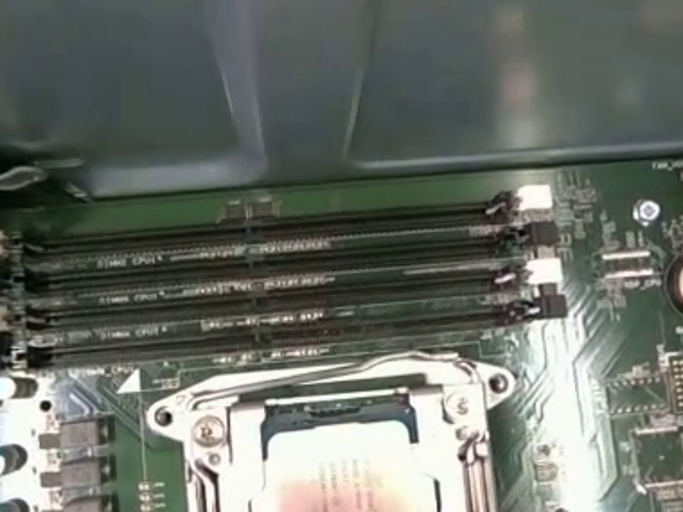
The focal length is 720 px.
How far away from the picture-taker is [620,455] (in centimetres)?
20.2

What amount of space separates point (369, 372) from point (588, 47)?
102 mm

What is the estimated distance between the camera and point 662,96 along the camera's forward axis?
0.173m

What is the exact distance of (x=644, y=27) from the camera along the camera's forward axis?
0.136 m

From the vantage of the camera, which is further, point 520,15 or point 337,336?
point 337,336

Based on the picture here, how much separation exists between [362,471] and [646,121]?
0.121m

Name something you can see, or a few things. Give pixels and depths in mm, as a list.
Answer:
- thin metal lever [317,379]: 197 mm
- silvery cpu cover [211,491]: 189 mm

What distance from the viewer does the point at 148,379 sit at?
198 millimetres

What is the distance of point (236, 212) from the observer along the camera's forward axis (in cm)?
20.6

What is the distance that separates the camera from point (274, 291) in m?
0.201

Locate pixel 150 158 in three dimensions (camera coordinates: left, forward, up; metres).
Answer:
(0.051, 0.190, 0.026)

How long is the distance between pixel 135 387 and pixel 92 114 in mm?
78

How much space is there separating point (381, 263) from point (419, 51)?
79 mm

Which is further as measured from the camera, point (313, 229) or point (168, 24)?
point (313, 229)

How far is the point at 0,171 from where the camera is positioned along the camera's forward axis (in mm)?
182

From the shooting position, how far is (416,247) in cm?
20.6

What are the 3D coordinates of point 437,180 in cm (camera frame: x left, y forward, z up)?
(-2.8, 21.1, 2.2)
